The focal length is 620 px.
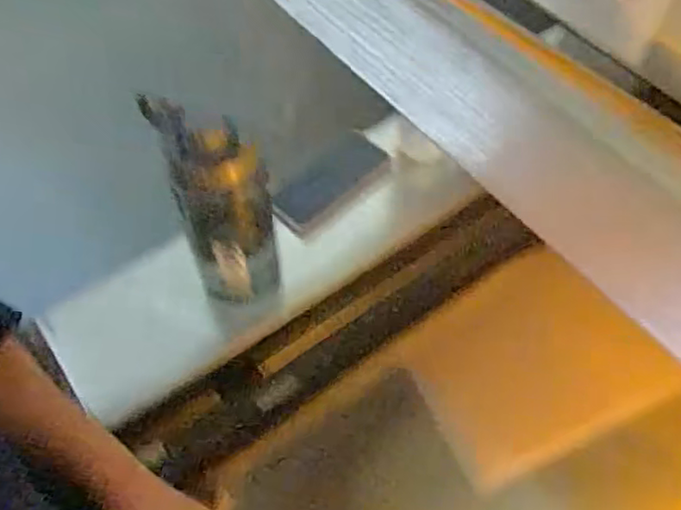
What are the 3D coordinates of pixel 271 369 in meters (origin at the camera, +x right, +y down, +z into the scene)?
(-0.076, 0.127, 0.694)

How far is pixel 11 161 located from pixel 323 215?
59.2cm

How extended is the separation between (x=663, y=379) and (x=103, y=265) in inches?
36.92

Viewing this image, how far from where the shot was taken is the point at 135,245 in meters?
1.117

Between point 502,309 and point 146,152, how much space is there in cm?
65.2

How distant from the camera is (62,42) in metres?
0.944

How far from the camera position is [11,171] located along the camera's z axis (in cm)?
103.6

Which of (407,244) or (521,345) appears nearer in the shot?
(407,244)

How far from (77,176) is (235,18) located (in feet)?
1.337

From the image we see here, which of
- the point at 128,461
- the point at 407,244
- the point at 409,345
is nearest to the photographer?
the point at 128,461

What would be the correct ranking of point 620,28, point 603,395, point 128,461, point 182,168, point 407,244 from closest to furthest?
point 128,461 → point 182,168 → point 620,28 → point 407,244 → point 603,395

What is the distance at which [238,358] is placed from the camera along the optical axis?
27.42 inches

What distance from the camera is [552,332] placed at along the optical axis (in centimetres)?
99.9

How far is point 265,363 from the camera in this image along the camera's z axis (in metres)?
0.695

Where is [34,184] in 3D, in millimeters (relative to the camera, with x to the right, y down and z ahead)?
(-515, -118, 1051)

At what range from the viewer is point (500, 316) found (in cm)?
103.2

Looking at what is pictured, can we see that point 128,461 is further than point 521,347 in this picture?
No

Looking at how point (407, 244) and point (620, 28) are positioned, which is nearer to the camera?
point (620, 28)

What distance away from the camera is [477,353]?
3.447 ft

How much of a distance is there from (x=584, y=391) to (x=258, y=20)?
740 millimetres

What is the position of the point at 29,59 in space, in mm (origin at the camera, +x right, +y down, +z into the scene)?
(-471, -296, 946)

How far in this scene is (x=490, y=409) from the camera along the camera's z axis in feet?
3.384

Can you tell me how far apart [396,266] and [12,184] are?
0.691 meters
